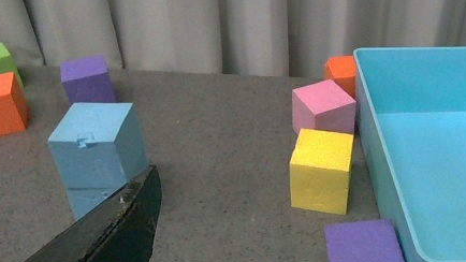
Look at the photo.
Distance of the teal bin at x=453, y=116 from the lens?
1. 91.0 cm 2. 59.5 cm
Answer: 2. 59.5 cm
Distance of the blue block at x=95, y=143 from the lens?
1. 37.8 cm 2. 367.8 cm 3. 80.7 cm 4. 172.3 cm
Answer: 1. 37.8 cm
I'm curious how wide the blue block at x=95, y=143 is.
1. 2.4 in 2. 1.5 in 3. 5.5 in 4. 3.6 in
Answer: 4. 3.6 in
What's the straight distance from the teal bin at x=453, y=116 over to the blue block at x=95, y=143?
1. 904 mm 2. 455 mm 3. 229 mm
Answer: 2. 455 mm
